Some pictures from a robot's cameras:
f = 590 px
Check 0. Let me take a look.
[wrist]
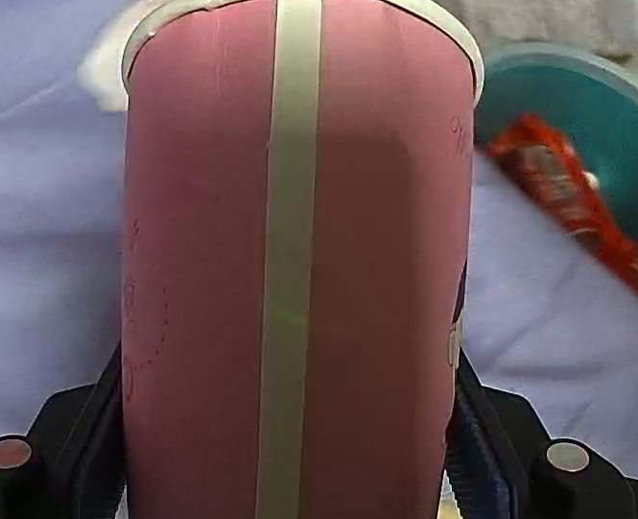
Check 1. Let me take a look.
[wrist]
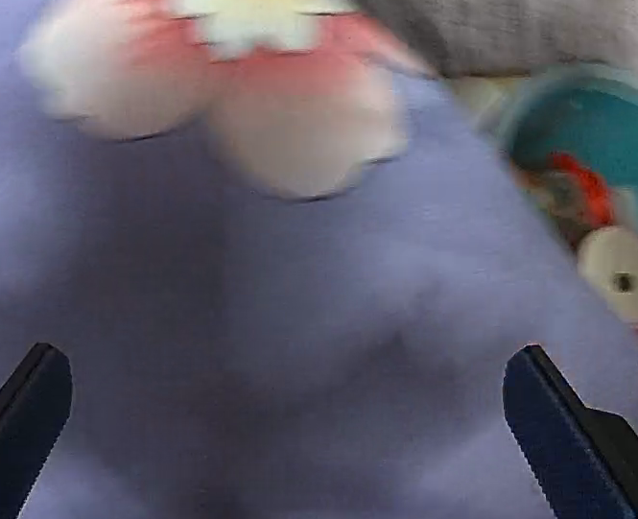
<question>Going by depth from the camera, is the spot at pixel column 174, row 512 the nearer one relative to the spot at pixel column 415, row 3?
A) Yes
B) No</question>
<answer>A)</answer>
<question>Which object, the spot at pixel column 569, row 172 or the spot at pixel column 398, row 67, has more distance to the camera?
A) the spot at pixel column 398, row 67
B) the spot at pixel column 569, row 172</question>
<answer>B)</answer>
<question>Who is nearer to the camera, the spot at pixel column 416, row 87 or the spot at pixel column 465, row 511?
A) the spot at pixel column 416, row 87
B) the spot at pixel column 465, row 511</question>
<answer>B)</answer>
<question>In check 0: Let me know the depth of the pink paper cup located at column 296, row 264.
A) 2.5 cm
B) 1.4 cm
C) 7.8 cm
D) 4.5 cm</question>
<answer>C)</answer>
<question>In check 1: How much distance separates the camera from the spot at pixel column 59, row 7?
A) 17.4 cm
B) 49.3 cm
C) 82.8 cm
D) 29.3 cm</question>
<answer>A)</answer>
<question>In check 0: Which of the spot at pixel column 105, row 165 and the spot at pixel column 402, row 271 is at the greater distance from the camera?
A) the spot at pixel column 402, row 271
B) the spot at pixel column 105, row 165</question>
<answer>B)</answer>
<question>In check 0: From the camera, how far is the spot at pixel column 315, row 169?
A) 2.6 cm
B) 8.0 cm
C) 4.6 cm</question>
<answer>B)</answer>
